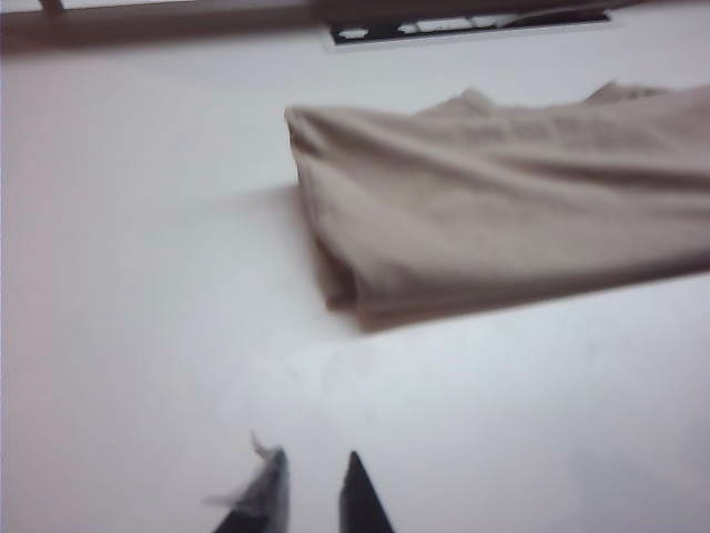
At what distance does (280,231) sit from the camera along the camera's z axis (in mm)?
401

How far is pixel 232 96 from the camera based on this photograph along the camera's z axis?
0.517 meters

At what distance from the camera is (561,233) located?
41.0 centimetres

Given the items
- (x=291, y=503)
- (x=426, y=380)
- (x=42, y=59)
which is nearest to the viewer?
(x=291, y=503)

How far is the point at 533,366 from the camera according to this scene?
0.331m

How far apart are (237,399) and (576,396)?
0.211 m

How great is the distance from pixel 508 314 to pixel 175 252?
0.250 meters

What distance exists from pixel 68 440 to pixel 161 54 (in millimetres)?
434

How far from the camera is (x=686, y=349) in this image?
0.345 m

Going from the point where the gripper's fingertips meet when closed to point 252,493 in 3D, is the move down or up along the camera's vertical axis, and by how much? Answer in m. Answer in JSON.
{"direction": "down", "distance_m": 0.085}

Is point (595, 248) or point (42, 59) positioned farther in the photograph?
point (42, 59)

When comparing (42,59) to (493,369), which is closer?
(493,369)

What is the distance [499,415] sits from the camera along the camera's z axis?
308mm

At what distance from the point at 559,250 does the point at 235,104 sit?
338 mm

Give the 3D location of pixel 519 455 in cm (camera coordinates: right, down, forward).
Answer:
(9.0, 10.9, 29.3)

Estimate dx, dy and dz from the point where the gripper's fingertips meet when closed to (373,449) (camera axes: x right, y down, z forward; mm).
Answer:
(14, 68, 200)

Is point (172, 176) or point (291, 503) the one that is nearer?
point (291, 503)

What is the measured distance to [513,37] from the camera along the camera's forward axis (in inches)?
24.42

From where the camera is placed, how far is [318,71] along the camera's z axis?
0.552 meters

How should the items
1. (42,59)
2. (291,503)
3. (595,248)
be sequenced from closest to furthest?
(291,503)
(595,248)
(42,59)

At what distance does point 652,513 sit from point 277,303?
25.7 centimetres

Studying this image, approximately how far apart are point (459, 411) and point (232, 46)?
1.589 feet

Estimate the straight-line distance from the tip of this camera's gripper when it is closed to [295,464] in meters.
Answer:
0.208

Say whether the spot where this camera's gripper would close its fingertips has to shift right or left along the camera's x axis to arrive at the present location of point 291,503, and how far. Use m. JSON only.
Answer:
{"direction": "left", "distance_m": 0.030}

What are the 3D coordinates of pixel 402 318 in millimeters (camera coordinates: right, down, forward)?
(26, 35, 351)

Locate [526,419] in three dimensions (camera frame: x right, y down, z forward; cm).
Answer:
(9.8, 9.2, 30.7)

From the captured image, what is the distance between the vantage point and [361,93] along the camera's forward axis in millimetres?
530
